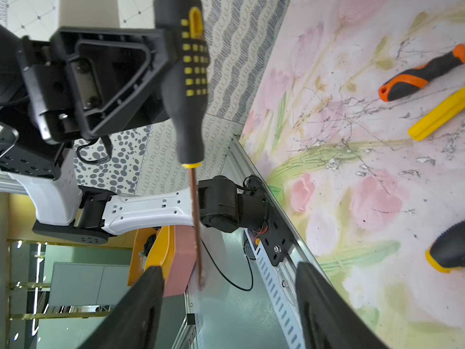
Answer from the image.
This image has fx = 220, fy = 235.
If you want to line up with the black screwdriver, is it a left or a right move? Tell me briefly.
The black screwdriver? left.
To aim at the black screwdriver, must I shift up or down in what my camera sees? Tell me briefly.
Up, in the image.
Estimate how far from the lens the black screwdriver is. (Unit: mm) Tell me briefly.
127 mm or so.
